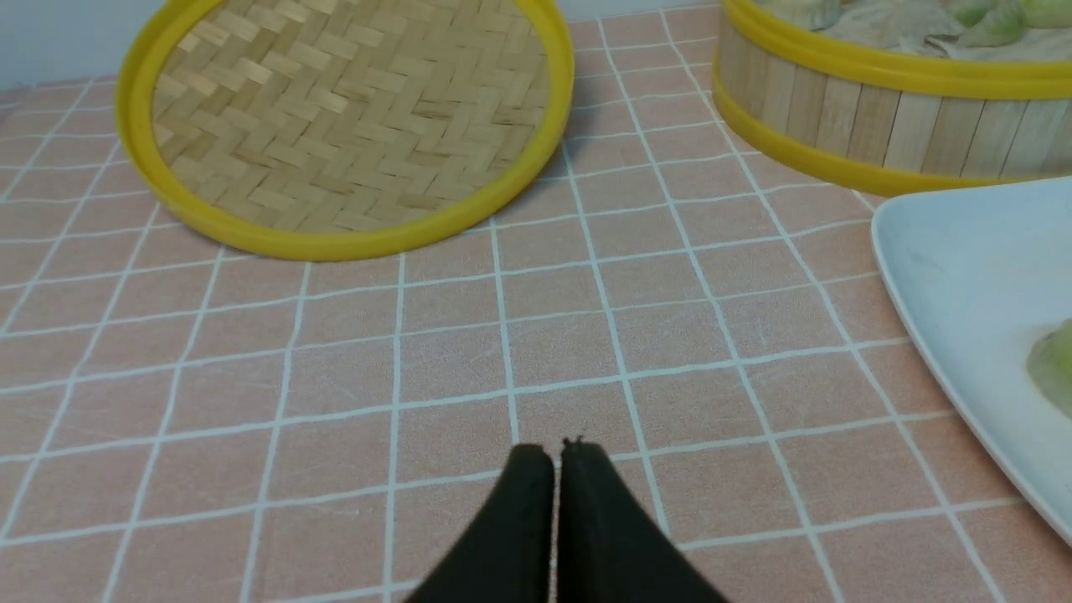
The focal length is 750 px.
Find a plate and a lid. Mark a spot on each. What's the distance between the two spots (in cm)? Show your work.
Plate: pixel (963, 268), depth ≈ 33.5 cm
Lid: pixel (343, 126), depth ≈ 45.4 cm
Offset across the image ≈ 31.7 cm
Depth offset = 45.4 - 33.5 = 11.9 cm
Straight-line distance = √(offset across the image² + depth offset²) = √(31.7² + 11.9²) = 33.9 cm
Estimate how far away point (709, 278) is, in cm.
35.4
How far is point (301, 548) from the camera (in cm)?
26.4
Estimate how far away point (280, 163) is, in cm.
42.8
